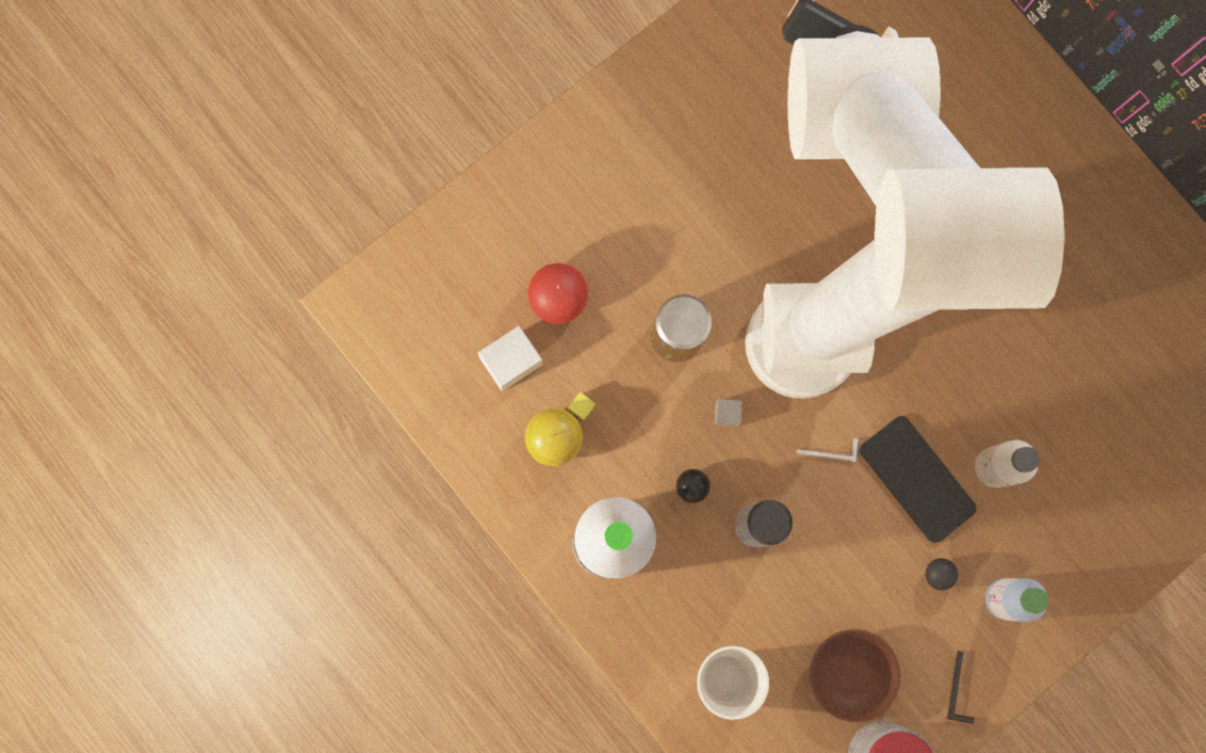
1. What distance separates the bottle seen at (1017, 600) from the camera? Tell me briefly.
It's roughly 1.84 m from the lens.
2. I want to know how far the point at (396, 296) is from the camera. Tell me briefly.
I'd say 1.97 m.
3. Could you work out the distance between the ball seen at (692, 486) and the point at (831, 287)? Tell me briefly.
Looks like 0.45 m.
4. How far away does the bowl seen at (855, 675) sit from the point where this was shot? Tell me briefly.
Depth: 1.92 m.
5. Find the depth of the point at (831, 287). Tell me briefly.
I'd say 1.54 m.
6. Not the pixel distance, the real one: how far is the bowl seen at (855, 675) from the can seen at (763, 523)? Tell me briefly.
They're about 0.26 m apart.
7. Find the distance between the ball seen at (692, 486) and the camera. Tell me briefly.
Roughly 1.91 m.
8. Determine the distance from the point at (396, 296) to the bottle seen at (1017, 600). Tell me briefly.
~0.84 m
